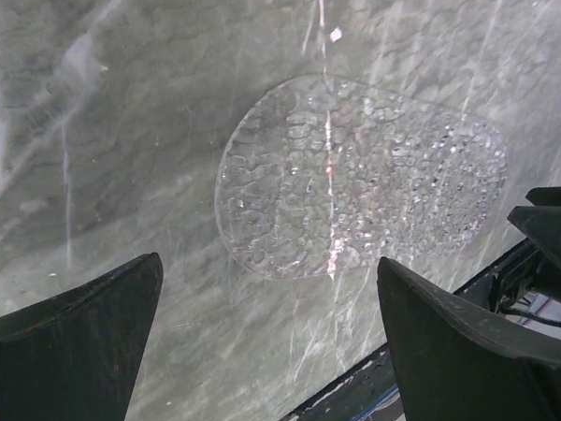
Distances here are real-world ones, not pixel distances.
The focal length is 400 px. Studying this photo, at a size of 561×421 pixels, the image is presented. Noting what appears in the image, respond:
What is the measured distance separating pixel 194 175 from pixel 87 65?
6.1cm

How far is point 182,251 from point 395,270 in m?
0.11

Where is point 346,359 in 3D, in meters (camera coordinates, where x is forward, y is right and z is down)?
(0.323, 0.053, 0.120)

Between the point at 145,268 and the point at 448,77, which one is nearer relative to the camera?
the point at 145,268

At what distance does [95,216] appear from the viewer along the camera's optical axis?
165 mm

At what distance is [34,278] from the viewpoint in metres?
0.16

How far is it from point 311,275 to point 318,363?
3.33 inches

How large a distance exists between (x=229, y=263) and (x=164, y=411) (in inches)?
3.69

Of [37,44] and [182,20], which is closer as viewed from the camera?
[37,44]

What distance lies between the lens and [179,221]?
0.620 feet

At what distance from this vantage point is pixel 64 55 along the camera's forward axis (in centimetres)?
14.0

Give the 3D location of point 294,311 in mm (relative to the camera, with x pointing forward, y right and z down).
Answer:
(261, 9, 65)

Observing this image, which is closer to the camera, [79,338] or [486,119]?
[79,338]

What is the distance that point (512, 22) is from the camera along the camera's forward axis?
29.4 centimetres

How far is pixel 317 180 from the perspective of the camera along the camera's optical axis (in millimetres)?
232

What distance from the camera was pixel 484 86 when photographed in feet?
0.99

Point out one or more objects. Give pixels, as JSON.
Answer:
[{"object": "flat clear plastic tray", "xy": [361, 201]}]

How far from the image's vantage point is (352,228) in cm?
26.6
